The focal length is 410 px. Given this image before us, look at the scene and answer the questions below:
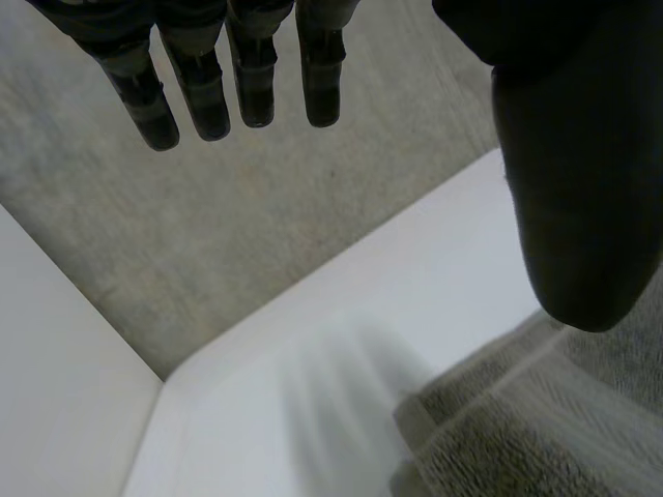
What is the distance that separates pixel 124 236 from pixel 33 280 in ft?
0.37

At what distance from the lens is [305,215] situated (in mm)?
565

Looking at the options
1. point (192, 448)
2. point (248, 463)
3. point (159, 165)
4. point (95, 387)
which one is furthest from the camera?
point (159, 165)

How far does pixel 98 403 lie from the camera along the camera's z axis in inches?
16.41

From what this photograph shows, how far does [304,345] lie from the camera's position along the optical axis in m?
0.41

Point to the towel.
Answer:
(539,424)

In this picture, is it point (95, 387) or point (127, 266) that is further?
point (127, 266)

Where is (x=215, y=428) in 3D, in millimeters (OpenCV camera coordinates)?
(-105, 159, 365)

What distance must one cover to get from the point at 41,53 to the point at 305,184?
339mm

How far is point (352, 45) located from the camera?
52.9 centimetres

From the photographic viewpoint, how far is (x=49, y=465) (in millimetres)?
320

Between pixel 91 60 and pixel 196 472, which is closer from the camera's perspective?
pixel 196 472

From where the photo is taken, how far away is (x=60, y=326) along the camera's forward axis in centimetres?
43.6

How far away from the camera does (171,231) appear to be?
1.753 ft

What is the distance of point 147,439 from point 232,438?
14.9cm

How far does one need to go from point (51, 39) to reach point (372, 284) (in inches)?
18.06

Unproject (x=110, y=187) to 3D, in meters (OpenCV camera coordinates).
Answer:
(-0.279, -0.081, 0.508)

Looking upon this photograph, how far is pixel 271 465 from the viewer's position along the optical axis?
0.924ft
